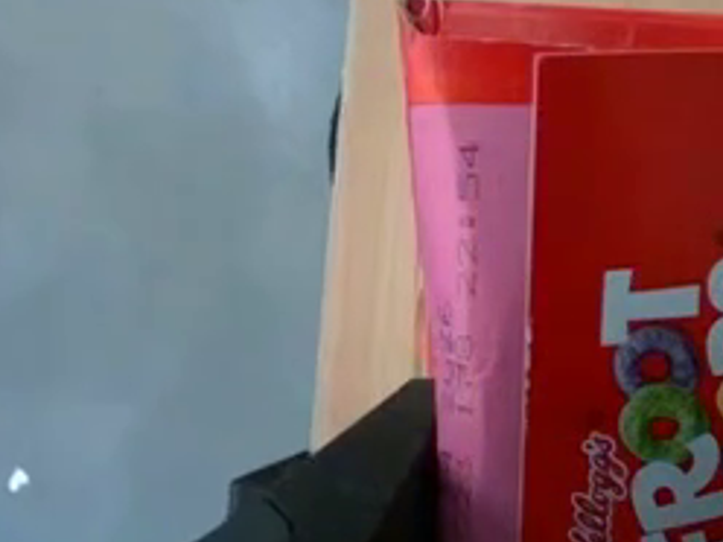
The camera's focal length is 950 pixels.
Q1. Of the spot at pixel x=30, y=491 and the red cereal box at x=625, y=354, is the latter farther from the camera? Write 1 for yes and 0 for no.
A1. 0

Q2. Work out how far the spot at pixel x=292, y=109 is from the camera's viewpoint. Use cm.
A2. Around 141.4 centimeters.

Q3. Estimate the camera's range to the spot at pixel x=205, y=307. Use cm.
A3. Around 148.6 centimeters.

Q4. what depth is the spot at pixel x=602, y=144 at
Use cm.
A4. Around 7.2 centimeters.

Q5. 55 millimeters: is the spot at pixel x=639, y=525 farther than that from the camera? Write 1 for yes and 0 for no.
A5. 1

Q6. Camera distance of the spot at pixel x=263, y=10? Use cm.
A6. Around 143.1 centimeters.

